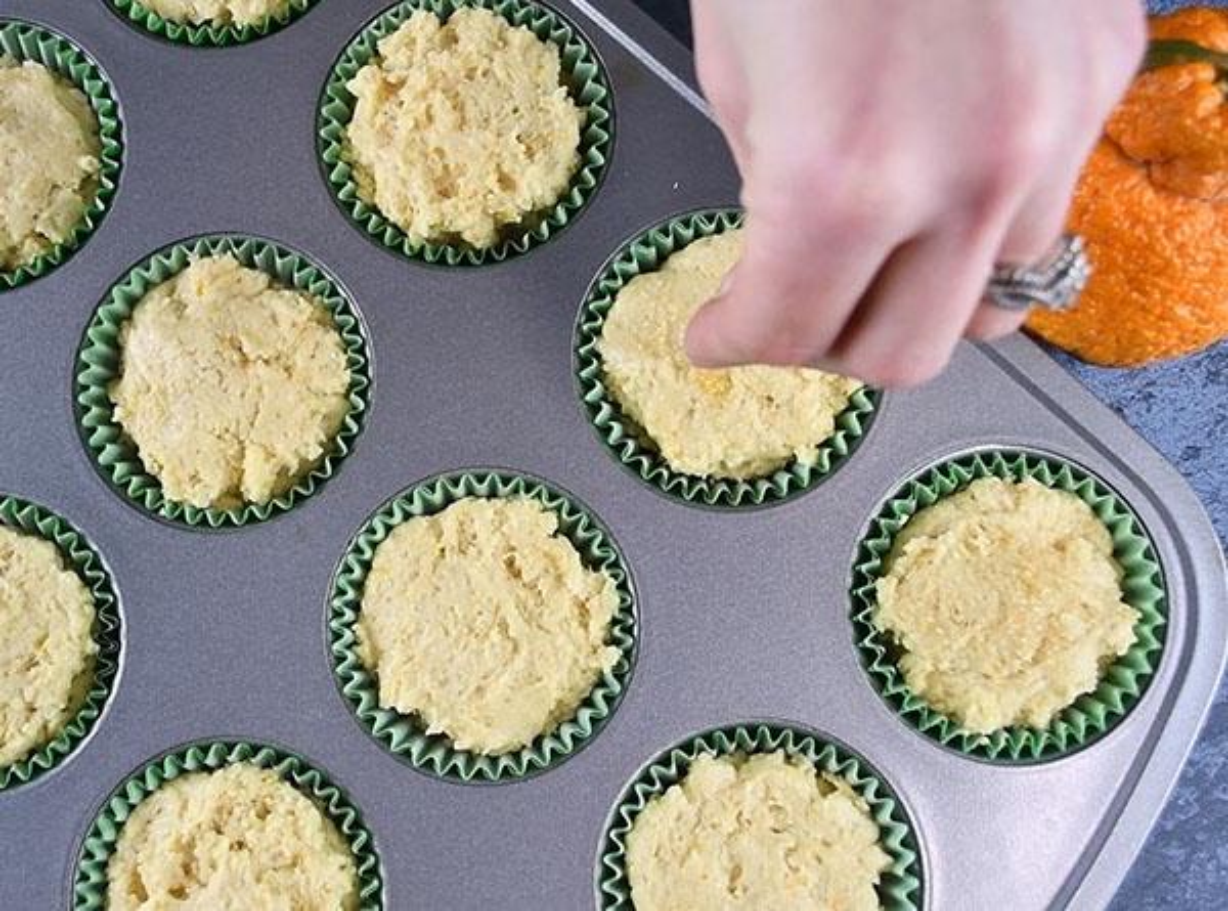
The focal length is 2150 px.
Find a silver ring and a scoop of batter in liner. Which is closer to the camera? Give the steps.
Silver ring: at (1042, 279), depth ≈ 37.5 cm
Scoop of batter in liner: at (230, 383), depth ≈ 50.1 cm
Comparison: 37.5 < 50.1
Answer: silver ring
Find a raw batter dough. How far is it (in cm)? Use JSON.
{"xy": [709, 398], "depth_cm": 49.0}
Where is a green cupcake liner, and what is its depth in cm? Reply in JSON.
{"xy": [1134, 592], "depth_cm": 49.0}
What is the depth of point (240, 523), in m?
0.50
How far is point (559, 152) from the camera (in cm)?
49.8
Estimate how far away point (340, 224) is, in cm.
50.6
